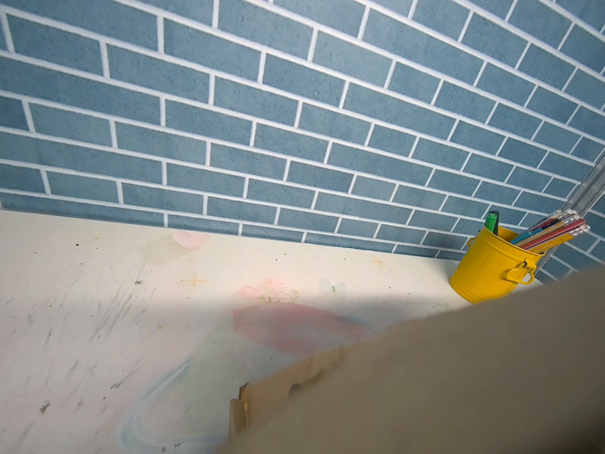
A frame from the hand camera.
point 421,243 range from camera: 23.3 in
point 151,346 range from camera: 9.4 in
point 312,406 range from camera: 3.5 in
point 180,350 range from camera: 9.6 in
point 424,289 range from camera: 17.5 in
point 442,207 range from camera: 21.9 in
point 186,24 camera range: 13.3 in
